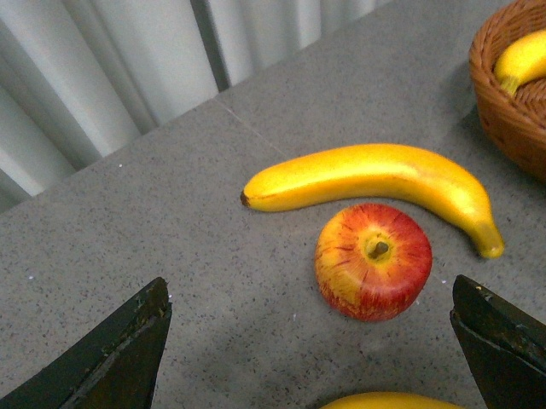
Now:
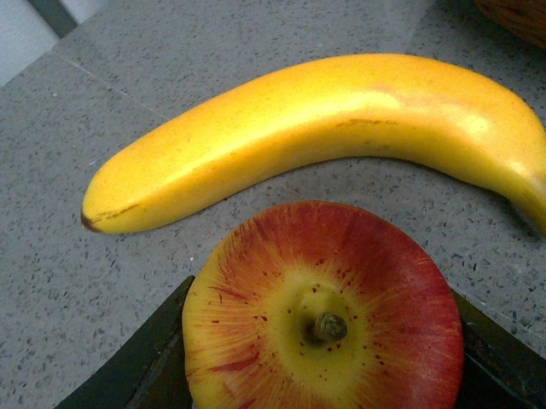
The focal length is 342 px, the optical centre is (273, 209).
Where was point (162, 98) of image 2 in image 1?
[283, 142]
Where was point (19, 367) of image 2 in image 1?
[190, 265]
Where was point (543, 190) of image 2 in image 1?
[482, 229]
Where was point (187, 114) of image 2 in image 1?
[308, 156]
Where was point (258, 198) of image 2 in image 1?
[332, 208]
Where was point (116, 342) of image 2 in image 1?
[244, 263]
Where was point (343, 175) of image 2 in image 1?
hidden
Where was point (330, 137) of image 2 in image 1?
[380, 183]
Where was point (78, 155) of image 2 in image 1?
[229, 164]
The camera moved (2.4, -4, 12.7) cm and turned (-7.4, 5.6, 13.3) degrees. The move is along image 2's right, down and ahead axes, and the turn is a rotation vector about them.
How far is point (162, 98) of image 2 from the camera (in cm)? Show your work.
Match in image 1: (283, 142)
Lens distortion: small
Without the rotation = (283, 142) rotated by (7.4, -5.6, -13.3) degrees = (228, 98)
Parallax in x = 228 - 162 = 66 px
Pixels from centre = 228 - 273 = -45 px
Depth = (focal length × move right - pixels from centre × move ahead) / parallax = (342 × 2.4 - (-45) × 12.7) / 66 = (820.8 - (-571.5)) / 66 = 1392.3 / 66 = 21.1 cm
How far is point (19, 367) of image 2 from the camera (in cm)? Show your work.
Match in image 1: (190, 265)
Lens distortion: small
Without the rotation = (190, 265) rotated by (7.4, -5.6, -13.3) degrees = (166, 243)
Parallax in x = 166 - 19 = 147 px
Pixels from centre = 166 - 273 = -107 px
Depth = (focal length × move right - pixels from centre × move ahead) / parallax = (342 × 2.4 - (-107) × 12.7) / 147 = (820.8 - (-1358.9)) / 147 = 2179.7 / 147 = 14.8 cm
